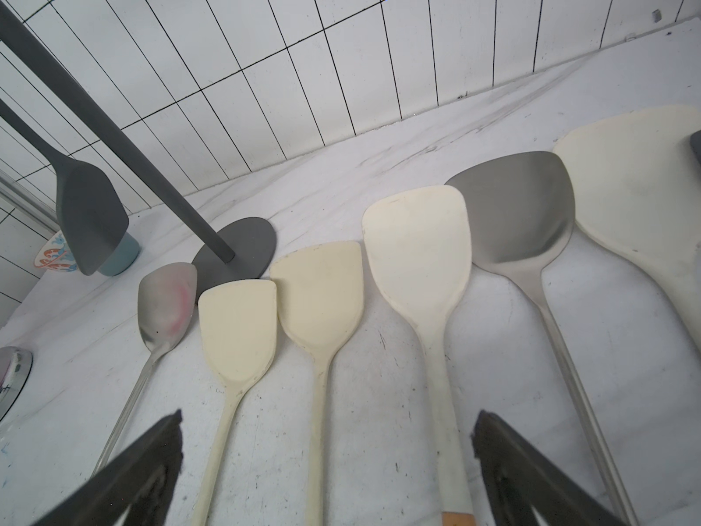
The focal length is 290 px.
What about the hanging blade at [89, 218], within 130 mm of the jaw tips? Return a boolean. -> false
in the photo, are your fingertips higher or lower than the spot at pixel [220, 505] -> higher
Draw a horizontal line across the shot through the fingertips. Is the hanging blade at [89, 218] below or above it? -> above
